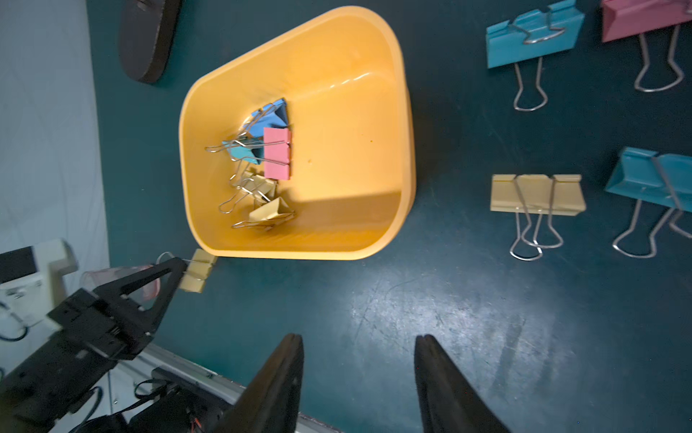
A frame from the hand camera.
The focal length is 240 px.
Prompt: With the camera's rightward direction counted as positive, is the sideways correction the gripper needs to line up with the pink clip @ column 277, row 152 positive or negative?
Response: negative

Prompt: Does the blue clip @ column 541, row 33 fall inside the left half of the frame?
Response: no

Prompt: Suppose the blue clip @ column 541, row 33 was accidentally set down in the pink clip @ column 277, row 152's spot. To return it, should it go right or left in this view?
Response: right

